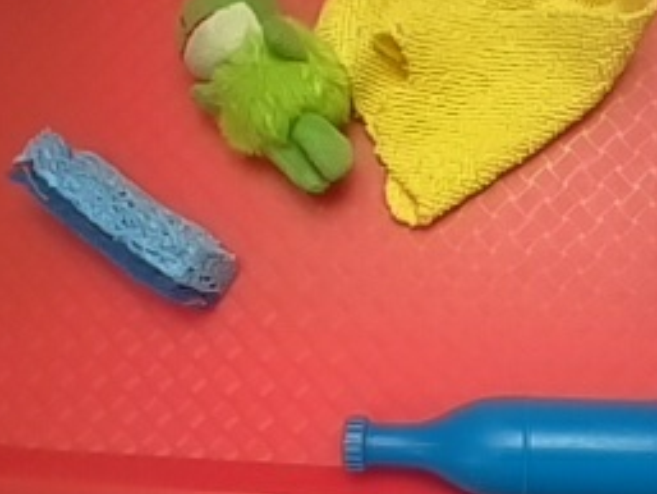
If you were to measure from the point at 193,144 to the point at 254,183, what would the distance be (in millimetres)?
26

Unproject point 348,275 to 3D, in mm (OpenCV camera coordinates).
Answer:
(6, 9, 285)

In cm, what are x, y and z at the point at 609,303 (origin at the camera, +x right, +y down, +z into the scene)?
(9.2, 1.8, 26.9)

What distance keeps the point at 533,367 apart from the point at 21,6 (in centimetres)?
22.1

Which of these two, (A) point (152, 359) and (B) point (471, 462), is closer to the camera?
(B) point (471, 462)

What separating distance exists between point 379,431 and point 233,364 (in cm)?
5.8

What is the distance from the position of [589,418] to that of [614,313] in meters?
0.042

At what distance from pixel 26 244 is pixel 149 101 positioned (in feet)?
0.214

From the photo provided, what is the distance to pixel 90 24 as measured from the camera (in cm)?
31.4

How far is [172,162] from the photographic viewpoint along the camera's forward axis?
30.2cm

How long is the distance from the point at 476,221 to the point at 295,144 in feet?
0.211

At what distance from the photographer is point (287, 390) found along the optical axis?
0.284 meters

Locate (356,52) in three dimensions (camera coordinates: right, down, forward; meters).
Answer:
(0.009, -0.062, 0.273)

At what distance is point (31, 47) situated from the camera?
1.040ft

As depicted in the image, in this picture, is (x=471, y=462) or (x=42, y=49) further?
(x=42, y=49)

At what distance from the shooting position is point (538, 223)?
276 millimetres

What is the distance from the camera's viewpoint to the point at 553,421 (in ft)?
0.804

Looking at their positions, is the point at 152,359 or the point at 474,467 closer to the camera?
the point at 474,467

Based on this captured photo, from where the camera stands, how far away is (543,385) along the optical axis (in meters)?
0.269

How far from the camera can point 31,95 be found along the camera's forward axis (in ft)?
1.032

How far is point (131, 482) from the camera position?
0.918ft
